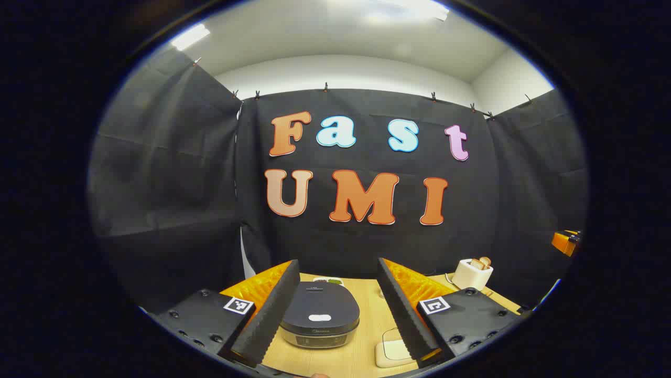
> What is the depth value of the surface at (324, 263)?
That's 899 millimeters.
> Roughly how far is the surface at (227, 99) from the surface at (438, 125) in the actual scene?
1424 millimeters or so.
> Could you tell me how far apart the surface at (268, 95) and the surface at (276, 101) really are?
Somewhere around 108 millimeters.
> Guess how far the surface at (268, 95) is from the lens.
The depth is 983 millimeters.
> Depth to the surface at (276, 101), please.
About 978 millimeters from the camera.
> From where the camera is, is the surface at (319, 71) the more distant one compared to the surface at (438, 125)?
Yep.
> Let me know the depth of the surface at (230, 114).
Depth: 891 millimeters.
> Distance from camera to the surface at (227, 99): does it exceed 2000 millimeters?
Nope.
